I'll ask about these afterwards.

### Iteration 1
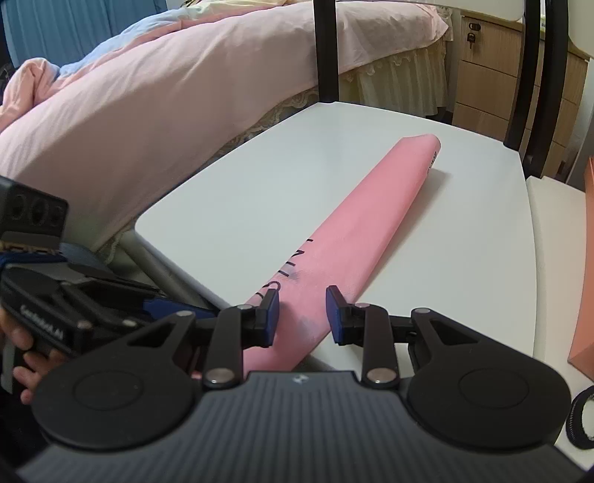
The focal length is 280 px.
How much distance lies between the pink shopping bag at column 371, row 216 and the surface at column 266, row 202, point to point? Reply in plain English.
About 0.107 m, straight-line.

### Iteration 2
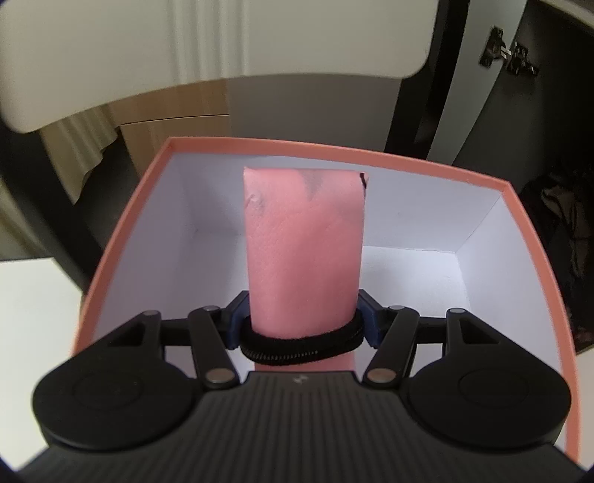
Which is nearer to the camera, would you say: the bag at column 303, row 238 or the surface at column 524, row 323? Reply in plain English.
The bag at column 303, row 238 is closer to the camera.
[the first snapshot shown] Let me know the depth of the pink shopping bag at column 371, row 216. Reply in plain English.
About 0.187 m.
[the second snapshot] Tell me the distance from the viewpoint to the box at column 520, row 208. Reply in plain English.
It's roughly 0.187 m from the lens.
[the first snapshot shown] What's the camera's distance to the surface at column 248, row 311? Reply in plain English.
Estimated at 0.096 m.
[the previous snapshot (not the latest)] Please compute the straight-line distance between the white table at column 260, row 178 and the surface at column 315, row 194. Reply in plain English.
0.066 m
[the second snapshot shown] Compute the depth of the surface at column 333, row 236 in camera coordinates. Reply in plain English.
It's roughly 0.095 m from the lens.
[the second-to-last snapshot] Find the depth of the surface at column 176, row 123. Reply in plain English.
I'd say 0.305 m.
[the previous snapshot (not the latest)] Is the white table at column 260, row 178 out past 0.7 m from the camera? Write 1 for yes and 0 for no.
0
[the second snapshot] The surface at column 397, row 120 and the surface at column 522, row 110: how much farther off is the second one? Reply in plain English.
Around 0.084 m deeper.
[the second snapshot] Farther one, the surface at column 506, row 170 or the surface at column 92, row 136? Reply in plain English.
Looks like the surface at column 92, row 136.
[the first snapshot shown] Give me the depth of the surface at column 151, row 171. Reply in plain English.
About 0.307 m from the camera.
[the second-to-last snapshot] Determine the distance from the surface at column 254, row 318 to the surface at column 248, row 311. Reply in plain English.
Around 0.004 m.
